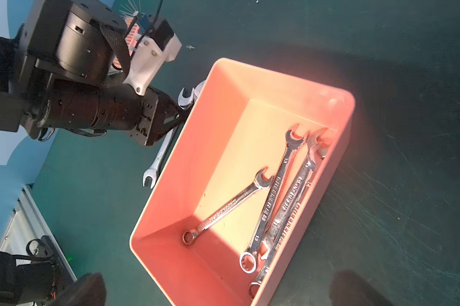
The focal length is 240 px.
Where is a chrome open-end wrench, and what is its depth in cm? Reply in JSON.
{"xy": [292, 200], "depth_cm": 27.3}
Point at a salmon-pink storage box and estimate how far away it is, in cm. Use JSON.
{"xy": [251, 102], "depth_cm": 33.5}
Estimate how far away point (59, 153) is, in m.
0.622
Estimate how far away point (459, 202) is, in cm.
20.4
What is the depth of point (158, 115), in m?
0.308
